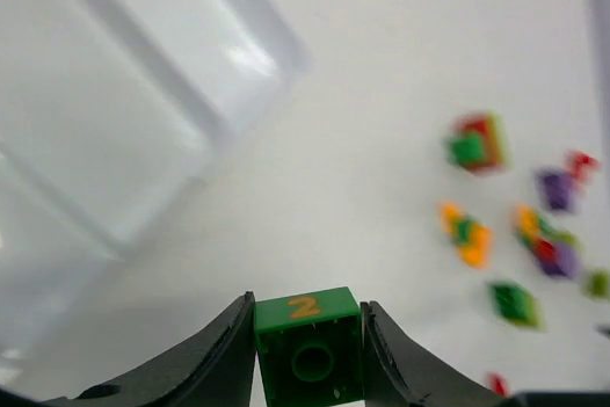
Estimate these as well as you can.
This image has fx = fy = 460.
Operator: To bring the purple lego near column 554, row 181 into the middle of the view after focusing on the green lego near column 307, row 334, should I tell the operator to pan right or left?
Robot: right
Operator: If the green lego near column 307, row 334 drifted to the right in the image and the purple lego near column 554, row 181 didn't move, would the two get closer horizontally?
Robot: yes
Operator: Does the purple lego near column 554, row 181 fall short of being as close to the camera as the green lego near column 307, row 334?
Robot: yes
